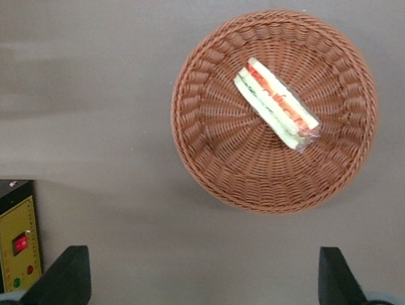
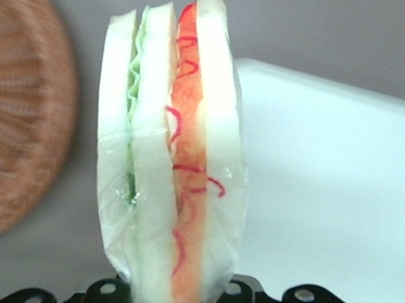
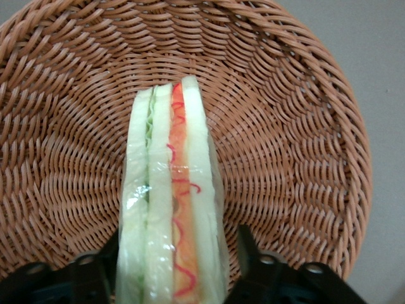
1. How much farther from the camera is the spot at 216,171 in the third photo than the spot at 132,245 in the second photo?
2.3 centimetres
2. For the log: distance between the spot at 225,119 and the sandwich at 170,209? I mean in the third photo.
10.8 centimetres
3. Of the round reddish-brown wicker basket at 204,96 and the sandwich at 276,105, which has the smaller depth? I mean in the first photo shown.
the sandwich
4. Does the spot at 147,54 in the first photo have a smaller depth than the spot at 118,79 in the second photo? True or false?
false
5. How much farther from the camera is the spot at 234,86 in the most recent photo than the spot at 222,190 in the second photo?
7.6 centimetres
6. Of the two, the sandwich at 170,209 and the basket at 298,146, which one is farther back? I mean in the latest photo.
the basket
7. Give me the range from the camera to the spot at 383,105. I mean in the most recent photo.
21.3 centimetres
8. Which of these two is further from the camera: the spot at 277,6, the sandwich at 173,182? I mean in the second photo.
the spot at 277,6
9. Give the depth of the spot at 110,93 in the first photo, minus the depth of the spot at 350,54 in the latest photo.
41.8 centimetres
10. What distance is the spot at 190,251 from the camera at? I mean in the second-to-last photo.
11.8 centimetres
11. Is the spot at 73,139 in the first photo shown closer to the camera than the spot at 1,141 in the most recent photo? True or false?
false
